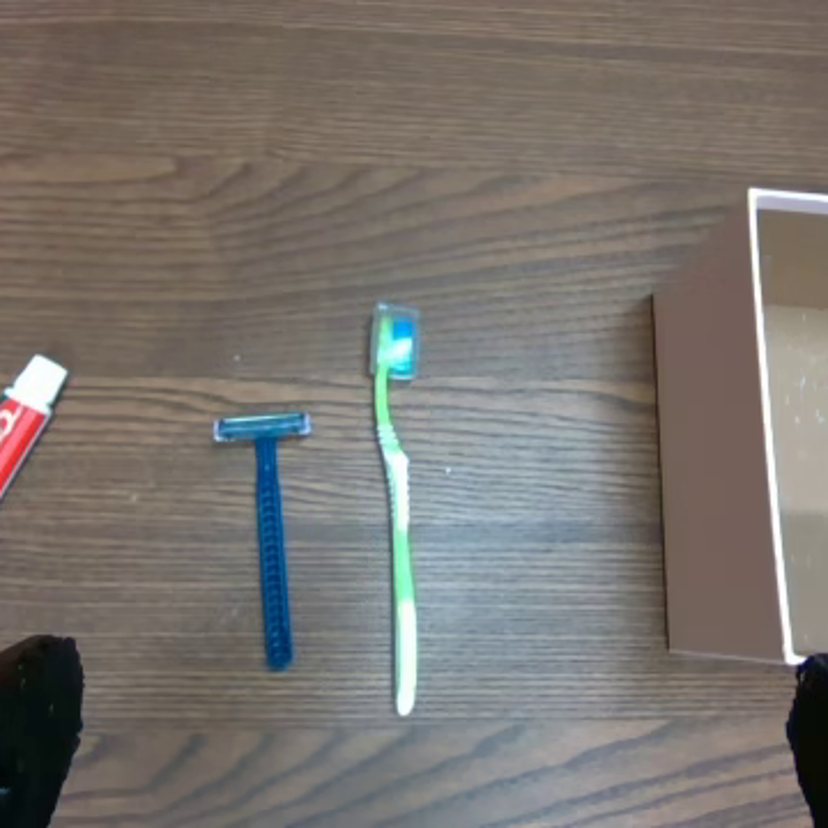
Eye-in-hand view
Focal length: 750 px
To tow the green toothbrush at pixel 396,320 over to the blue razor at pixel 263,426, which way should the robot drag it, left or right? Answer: left
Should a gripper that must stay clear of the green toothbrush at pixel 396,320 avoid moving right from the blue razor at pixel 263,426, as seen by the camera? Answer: yes
